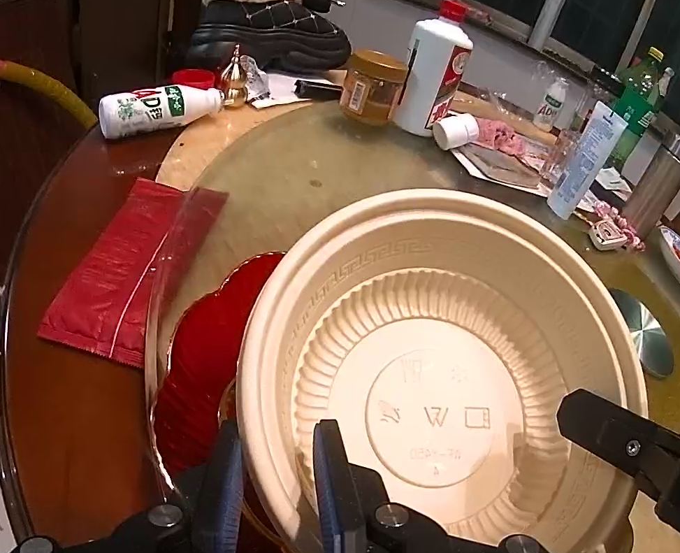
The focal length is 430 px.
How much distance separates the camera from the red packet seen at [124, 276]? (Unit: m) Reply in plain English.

Roughly 0.269 m from the viewpoint.

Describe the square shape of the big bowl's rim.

The rim is round, not square.

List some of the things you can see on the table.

Bowl, bottles, jar, tube, red packet, red scalloped dish.

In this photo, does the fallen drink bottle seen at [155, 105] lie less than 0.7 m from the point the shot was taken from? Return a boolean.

true

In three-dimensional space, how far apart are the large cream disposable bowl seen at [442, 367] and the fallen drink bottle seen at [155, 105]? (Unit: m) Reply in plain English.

That's roughly 0.401 m.

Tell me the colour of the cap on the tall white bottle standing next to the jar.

The cap is red.

